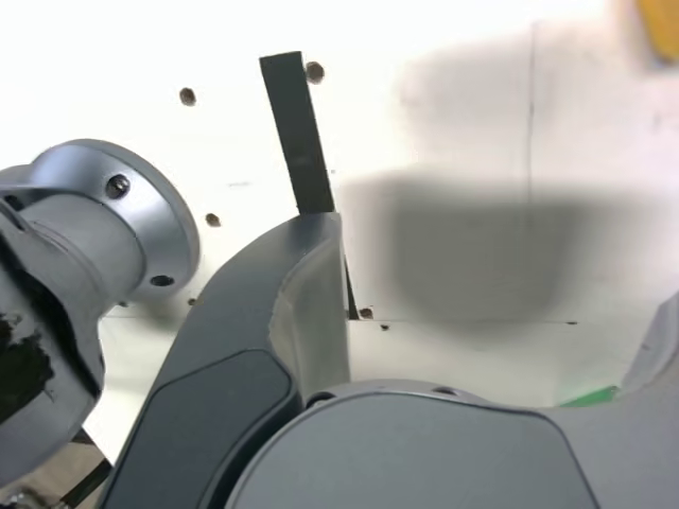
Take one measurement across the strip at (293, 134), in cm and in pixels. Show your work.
Physical size ≈ 1.9 cm
Edges: (279, 138), (316, 130)
Size in pixels = √((316 − 279)² + (138 − 130)²) = 38 px
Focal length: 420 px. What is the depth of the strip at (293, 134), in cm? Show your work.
Distance from the camera = focal length × physical size / size in pixels = 420 × 1.9 / 38 = 21.0 cm
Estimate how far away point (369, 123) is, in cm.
18.6
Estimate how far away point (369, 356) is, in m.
0.265
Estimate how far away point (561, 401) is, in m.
0.251
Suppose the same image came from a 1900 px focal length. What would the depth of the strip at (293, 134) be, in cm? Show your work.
Distance from the camera = focal length × physical size / size in pixels = 1900 × 1.9 / 38 = 95.0 cm
